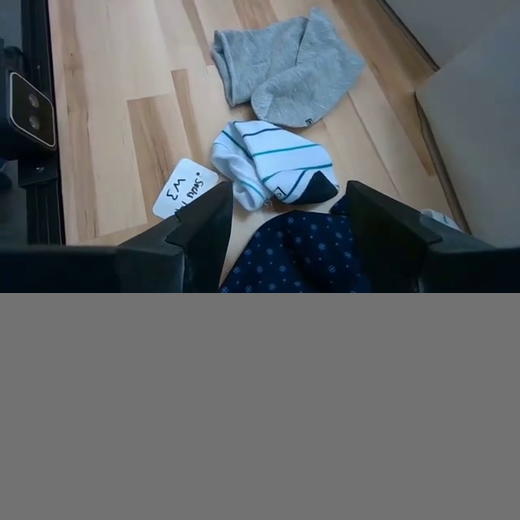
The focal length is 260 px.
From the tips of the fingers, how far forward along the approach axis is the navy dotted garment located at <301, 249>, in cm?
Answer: 5.3 centimetres
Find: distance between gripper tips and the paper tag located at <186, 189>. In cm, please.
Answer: 12.3 centimetres
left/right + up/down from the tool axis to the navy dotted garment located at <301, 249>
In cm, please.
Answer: 1.6 centimetres to the right; 7.7 centimetres down
